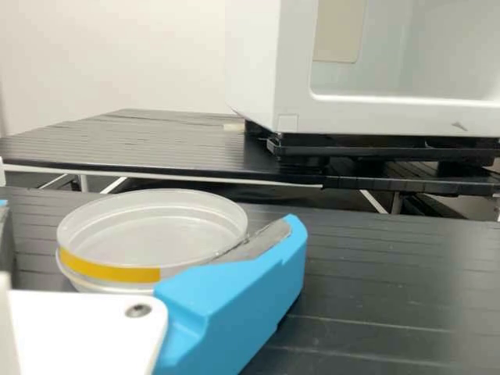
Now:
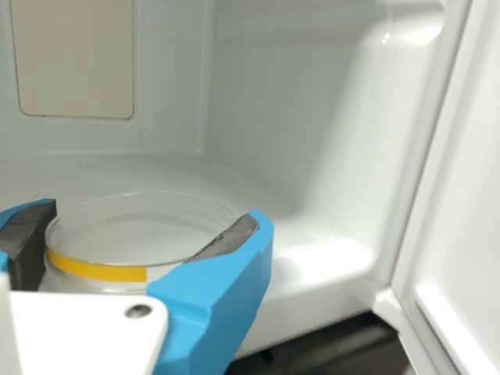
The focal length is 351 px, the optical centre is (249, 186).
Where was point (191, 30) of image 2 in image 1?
out of view
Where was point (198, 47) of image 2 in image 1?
out of view
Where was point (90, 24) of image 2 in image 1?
out of view
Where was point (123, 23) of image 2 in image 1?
out of view
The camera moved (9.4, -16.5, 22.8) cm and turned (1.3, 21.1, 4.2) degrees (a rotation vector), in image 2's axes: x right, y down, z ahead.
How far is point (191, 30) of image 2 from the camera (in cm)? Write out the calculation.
Same point in image 1: out of view, so can't triangulate
Estimated depth ≈ 36.1 cm
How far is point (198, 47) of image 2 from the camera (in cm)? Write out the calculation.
Same point in image 1: out of view, so can't triangulate
Estimated depth ≈ 37.0 cm
